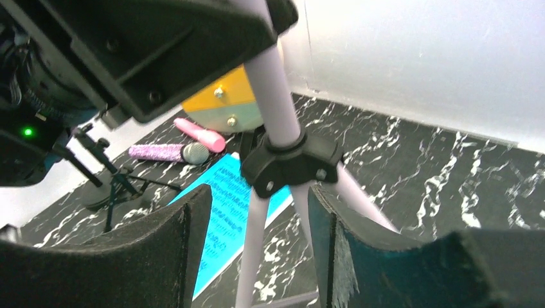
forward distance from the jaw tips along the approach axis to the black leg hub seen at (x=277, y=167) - 1.6 cm
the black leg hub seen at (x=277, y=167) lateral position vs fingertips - right: 1.1 cm
